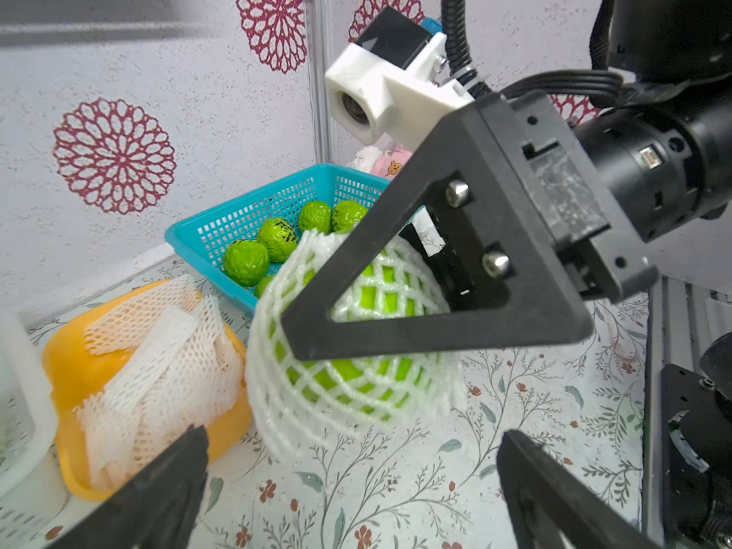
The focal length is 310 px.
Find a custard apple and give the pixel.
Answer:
[357, 371]

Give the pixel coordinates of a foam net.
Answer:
[291, 408]

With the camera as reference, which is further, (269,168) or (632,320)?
(269,168)

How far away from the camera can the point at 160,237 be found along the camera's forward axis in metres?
0.569

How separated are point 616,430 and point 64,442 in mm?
526

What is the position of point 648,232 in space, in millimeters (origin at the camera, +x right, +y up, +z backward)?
(99, 14, -111)

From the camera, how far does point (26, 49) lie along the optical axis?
0.364 metres

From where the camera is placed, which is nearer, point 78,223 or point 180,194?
point 78,223

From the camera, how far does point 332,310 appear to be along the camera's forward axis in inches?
3.95

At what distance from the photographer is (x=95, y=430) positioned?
275 mm

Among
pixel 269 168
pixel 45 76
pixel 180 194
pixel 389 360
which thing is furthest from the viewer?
pixel 269 168

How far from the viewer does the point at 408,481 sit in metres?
0.294

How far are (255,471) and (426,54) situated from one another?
1.119 ft

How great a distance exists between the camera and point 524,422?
339mm

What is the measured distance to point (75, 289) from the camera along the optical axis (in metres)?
0.484

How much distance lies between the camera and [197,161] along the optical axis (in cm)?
57.6

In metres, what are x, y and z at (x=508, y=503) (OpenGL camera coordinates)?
(0.040, -0.061, -0.089)

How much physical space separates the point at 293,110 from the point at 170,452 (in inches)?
29.83

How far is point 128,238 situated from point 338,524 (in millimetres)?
539
